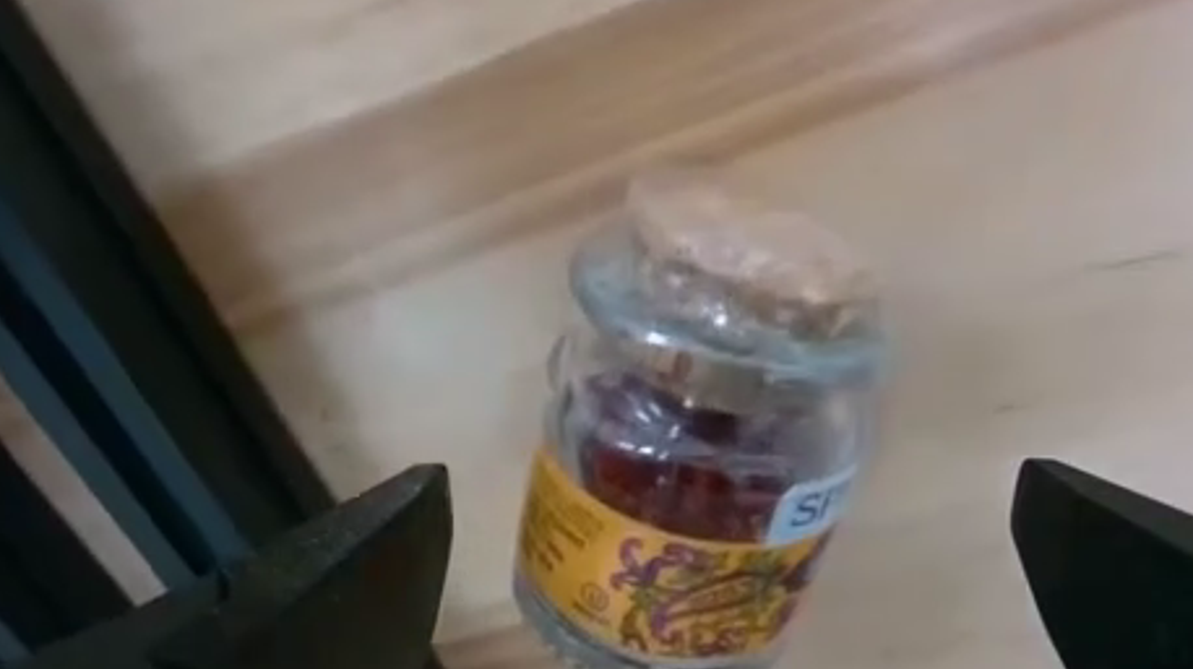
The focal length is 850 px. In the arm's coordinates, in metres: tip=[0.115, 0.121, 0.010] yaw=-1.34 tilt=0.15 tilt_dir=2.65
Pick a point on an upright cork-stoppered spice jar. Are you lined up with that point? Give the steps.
Upright cork-stoppered spice jar: at (691, 477)
Where the gripper would land: (736, 496)
Error right in the picture ≈ -0.006 m
Error up in the picture ≈ 0.006 m
Picture right, in the arm's axes = (cos(yaw), sin(yaw)) = (cos(-1.34), sin(-1.34)) = (0.229, -0.973)
Picture up, in the arm's axes = (-sin(yaw), cos(yaw)) = (0.973, 0.229)
Move = error right × picture right + error up × picture up = -0.006 × (0.229, -0.973) + 0.006 × (0.973, 0.229) = (0.004, 0.007) m
New position = tip + move = (0.115, 0.121) + (0.004, 0.007) = (0.119, 0.128) m
Distance to move = √(0.004² + 0.007²) = 0.008 m
Lined up (within 0.02 m)? 0.008 < 0.02, so yes
